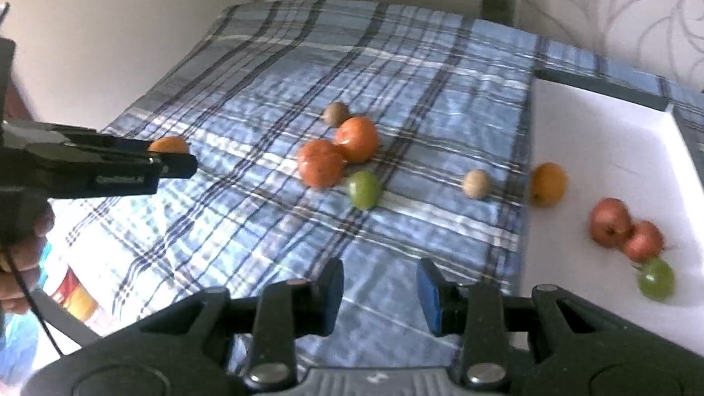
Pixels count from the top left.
To grasp the orange fruit located at column 357, row 136, what opening width is needed (centimeters)? Tell me briefly. -> Approximately 3.4 cm.
Looking at the green fruit located at column 363, row 183, how wide is it (centimeters)? Tell me briefly. -> About 2.4 cm.
I want to know how far the blue plaid cloth is from the camera. Measure in centimeters. Answer in a sentence. -> Its depth is about 40.4 cm.
